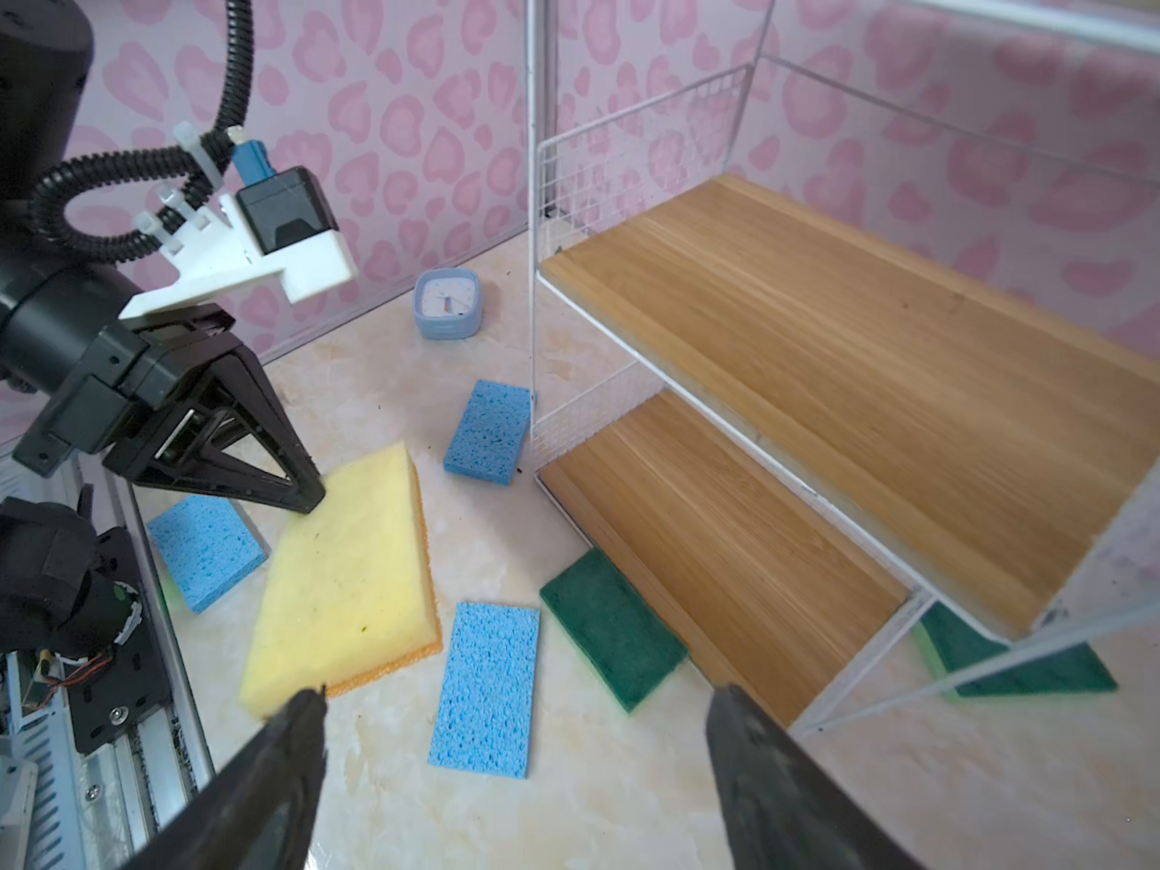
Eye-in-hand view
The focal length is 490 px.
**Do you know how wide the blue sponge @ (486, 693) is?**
74 millimetres

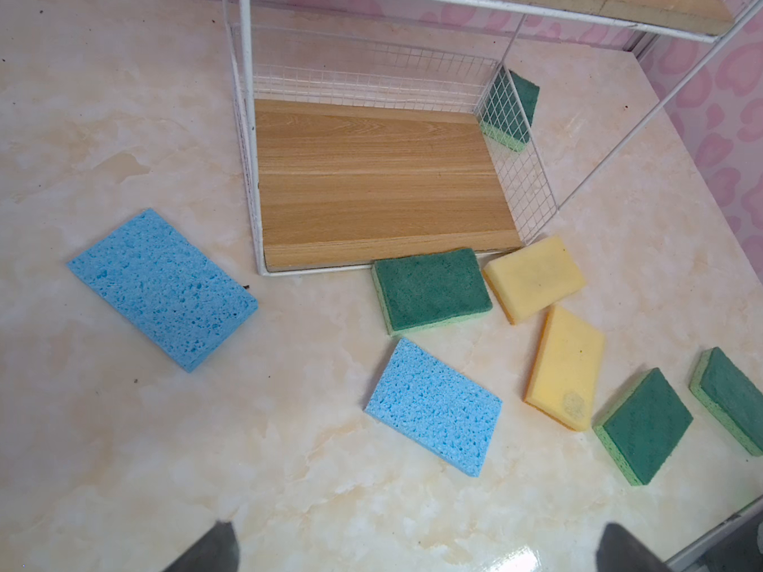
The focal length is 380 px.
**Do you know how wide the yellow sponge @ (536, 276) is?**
69 millimetres

